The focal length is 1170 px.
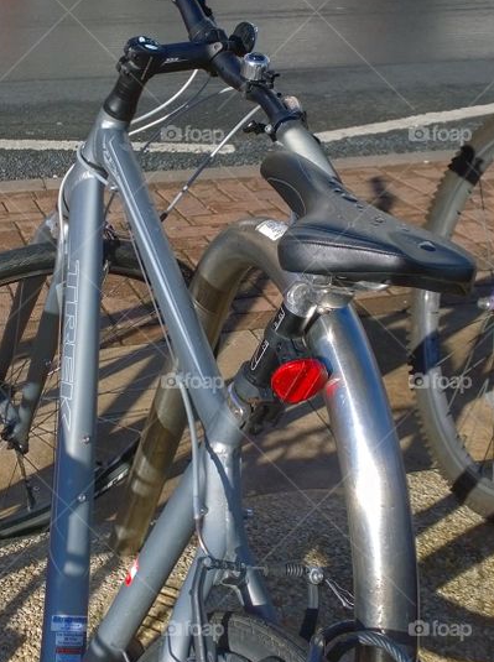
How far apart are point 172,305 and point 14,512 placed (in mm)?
1330

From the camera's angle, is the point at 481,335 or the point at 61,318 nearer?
the point at 61,318

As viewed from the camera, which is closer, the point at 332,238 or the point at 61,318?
the point at 332,238

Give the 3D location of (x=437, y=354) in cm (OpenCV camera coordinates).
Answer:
(50, 6, 314)

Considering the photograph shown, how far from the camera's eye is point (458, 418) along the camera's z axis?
329 cm

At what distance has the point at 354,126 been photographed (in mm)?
6805

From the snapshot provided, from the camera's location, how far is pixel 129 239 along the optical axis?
251 centimetres

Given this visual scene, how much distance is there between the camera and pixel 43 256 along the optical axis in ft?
8.42

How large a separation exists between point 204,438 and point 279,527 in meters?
1.38

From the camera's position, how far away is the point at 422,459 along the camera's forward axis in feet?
11.3

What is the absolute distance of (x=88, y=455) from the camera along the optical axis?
1998mm

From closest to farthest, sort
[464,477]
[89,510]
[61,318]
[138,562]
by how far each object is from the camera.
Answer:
[138,562]
[89,510]
[61,318]
[464,477]

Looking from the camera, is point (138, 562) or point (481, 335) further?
point (481, 335)

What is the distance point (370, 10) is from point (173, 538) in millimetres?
9387

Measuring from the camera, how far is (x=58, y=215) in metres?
2.40

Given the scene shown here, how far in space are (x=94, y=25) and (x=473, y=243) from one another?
20.4ft

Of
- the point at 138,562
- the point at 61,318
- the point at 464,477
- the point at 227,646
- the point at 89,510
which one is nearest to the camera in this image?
the point at 227,646

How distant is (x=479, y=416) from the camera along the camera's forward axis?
10.7ft

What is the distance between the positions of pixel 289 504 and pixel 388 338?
4.26ft

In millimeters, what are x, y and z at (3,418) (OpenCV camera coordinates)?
(-589, 212, 2796)

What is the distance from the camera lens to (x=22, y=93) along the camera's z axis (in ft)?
24.3

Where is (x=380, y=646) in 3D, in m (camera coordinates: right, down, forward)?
(0.16, 0.37, 1.40)

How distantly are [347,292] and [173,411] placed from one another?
2.59 feet
